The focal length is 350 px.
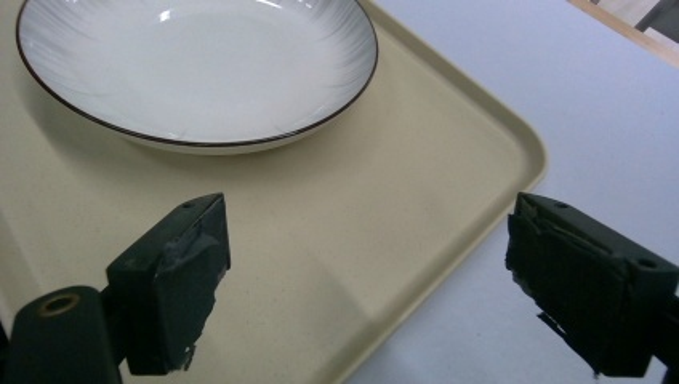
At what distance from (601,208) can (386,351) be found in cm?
16.5

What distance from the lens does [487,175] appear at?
8.14 inches

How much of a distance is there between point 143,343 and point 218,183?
117mm

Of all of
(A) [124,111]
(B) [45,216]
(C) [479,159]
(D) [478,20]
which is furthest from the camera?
(D) [478,20]

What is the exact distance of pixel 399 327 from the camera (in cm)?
15.1

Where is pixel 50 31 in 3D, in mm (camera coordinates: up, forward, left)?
(86, 183, 152)

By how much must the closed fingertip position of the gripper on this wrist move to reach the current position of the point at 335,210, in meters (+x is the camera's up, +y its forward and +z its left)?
(-0.001, 0.064, 0.010)

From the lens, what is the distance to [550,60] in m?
0.298

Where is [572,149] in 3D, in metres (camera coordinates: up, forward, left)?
(0.030, 0.236, -0.160)

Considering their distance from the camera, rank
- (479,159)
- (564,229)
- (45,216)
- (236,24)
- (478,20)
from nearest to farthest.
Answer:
(564,229), (45,216), (479,159), (236,24), (478,20)

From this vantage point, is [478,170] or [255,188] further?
[478,170]

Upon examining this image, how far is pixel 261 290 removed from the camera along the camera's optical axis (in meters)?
0.148

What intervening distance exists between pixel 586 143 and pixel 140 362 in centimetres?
28.5

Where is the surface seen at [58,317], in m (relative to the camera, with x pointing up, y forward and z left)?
(-0.020, 0.056, 0.046)

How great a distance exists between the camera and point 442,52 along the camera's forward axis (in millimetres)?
274

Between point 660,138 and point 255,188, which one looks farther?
point 660,138

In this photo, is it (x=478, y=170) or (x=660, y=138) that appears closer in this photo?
(x=478, y=170)

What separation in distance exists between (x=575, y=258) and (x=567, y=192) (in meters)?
0.171

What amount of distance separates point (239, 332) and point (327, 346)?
0.036m

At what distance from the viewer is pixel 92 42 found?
19.9cm

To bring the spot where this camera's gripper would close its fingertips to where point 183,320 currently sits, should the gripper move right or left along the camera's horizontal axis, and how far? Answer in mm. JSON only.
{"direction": "left", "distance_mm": 40}

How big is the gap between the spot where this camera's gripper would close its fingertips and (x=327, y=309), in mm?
57

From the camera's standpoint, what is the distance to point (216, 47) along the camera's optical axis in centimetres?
22.8

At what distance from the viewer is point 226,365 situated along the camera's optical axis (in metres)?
0.130

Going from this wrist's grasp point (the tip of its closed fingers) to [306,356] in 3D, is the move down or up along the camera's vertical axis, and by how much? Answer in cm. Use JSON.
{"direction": "down", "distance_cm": 5.6}

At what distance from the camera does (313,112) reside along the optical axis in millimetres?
205
